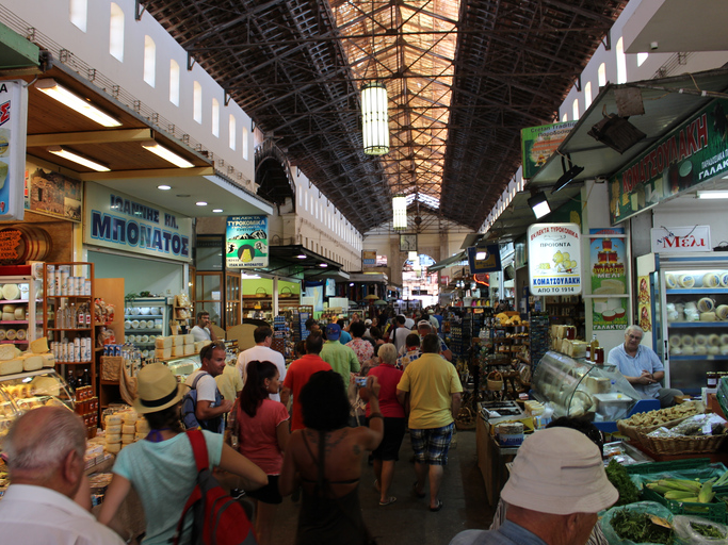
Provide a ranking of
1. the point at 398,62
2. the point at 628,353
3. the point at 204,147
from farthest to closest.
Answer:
the point at 398,62 → the point at 204,147 → the point at 628,353

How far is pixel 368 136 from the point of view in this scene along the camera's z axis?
10043 mm

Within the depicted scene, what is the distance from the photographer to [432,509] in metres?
4.97

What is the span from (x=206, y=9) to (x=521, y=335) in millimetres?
9579

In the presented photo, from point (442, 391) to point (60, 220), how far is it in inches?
231

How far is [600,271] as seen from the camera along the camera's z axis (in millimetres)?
8471

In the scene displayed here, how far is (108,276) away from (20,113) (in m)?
8.54

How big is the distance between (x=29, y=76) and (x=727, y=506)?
17.2ft

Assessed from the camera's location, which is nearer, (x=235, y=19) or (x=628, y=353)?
(x=628, y=353)

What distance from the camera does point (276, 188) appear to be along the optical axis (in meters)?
23.8

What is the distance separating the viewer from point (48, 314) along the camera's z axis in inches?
267

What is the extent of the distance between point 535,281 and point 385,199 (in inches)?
1306

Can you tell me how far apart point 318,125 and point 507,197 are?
1014 cm

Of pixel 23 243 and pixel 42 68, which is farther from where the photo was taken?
pixel 23 243

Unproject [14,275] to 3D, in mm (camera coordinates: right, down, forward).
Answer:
(-4443, 34, 6698)

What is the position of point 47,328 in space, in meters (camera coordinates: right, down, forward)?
(-3.97, 0.70, 6.61)

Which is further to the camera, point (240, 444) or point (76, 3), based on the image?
point (76, 3)

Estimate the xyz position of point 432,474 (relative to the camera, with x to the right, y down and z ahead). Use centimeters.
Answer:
(63, 188, 497)

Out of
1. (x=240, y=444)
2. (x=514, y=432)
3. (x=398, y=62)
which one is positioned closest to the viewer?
(x=240, y=444)

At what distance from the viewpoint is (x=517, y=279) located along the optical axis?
62.7 ft

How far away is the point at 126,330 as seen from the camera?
10141mm

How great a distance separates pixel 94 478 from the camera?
4.07 metres

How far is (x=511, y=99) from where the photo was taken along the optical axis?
16.3m
